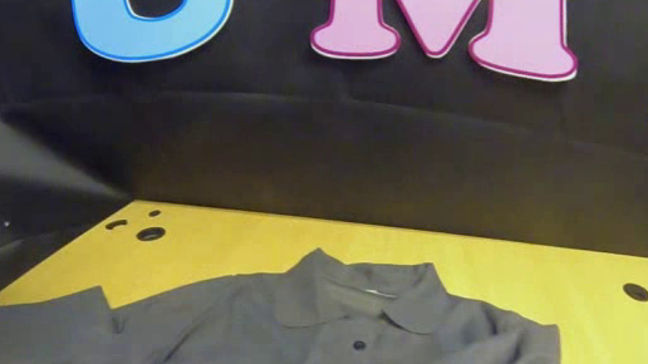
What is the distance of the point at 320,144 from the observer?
2.090ft

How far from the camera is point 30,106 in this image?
64.4cm

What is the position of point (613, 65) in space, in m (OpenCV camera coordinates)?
(0.413, -0.209, 0.447)

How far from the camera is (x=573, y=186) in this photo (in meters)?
0.576

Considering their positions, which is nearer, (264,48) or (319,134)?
(264,48)

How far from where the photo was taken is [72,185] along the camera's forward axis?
738 mm

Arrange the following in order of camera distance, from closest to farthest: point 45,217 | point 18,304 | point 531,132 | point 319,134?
point 18,304, point 531,132, point 319,134, point 45,217

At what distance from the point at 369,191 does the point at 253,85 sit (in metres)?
0.271

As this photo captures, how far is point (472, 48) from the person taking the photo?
19.39 inches

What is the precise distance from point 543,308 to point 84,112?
845 mm

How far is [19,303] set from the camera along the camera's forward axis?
0.443 meters

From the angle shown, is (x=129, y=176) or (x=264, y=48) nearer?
(x=264, y=48)

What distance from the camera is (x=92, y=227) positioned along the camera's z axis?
28.15 inches

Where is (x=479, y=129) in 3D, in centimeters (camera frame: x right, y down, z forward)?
(22.8, -9.3, 56.4)

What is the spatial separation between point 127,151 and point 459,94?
58.5 centimetres

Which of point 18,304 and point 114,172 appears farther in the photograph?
point 114,172

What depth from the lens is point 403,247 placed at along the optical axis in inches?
25.82

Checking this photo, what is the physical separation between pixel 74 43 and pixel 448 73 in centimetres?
59.3

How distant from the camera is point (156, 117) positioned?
0.645 meters

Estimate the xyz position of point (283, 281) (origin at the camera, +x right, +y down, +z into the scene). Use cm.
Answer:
(-5.4, 15.1, 52.1)

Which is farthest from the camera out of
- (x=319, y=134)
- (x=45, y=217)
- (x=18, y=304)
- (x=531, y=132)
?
(x=45, y=217)

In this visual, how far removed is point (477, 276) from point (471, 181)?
170 millimetres

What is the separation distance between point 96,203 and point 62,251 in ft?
0.613
